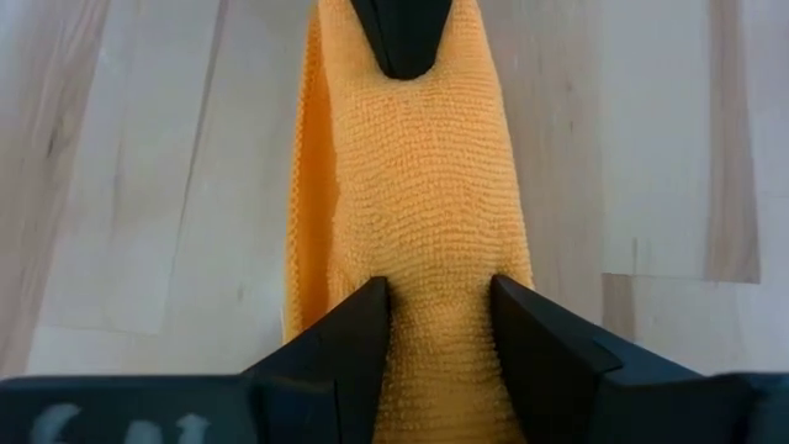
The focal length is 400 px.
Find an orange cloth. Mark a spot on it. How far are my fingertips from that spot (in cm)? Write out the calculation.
Where the fingertips would meet: pixel (435, 295), depth ≈ 11.0 cm
Orange cloth: pixel (407, 216), depth ≈ 9.6 cm
Ahead = object depth - fingertip depth = 9.6 - 11.0 = -1.4 cm
Right of the fingertips ≈ -0.8 cm
Down from the fingertips ≈ -2.1 cm
Total distance = sqrt(ahead^2 + right^2 + down^2) = sqrt((-1.4)^2 + (-0.8)^2 + (-2.1)^2) = 2.6 cm
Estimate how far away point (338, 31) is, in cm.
11.0
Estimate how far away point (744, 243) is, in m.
0.11
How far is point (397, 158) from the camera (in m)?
0.10
